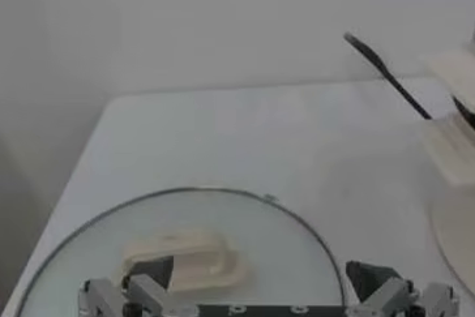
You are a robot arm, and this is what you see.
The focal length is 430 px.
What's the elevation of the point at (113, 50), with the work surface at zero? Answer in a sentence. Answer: Its height is 0.070 metres.
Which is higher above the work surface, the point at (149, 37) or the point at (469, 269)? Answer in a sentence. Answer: It's the point at (149, 37).
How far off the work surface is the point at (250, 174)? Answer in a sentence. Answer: Its height is 0.000 metres.
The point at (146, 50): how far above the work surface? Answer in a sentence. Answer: Its height is 0.067 metres.
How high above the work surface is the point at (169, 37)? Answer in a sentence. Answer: It's 0.085 metres up.
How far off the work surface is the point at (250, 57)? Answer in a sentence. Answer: Its height is 0.049 metres.
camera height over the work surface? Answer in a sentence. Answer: It's 0.318 metres up.
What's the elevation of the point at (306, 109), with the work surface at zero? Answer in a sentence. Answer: Its height is 0.000 metres.
